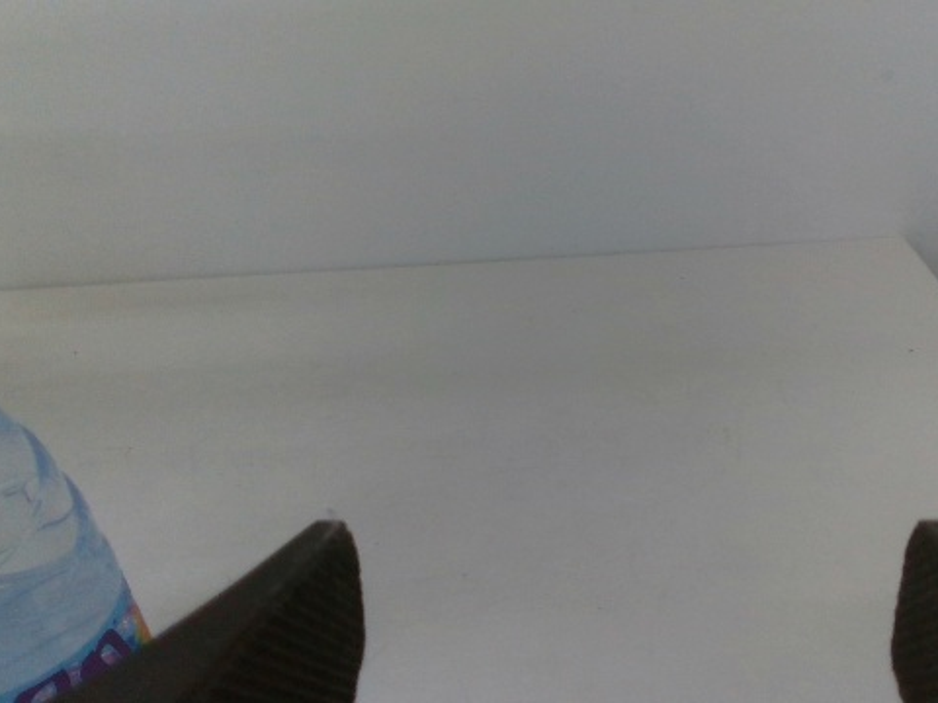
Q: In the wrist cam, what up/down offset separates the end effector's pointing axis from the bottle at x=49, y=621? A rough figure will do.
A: 3 inches down
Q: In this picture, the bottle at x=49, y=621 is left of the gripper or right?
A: left
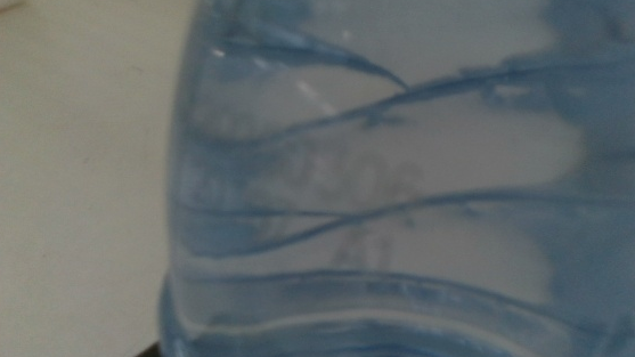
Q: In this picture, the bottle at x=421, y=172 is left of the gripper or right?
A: right
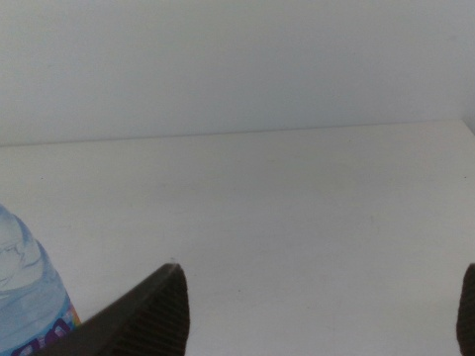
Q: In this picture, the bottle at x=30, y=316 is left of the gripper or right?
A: left
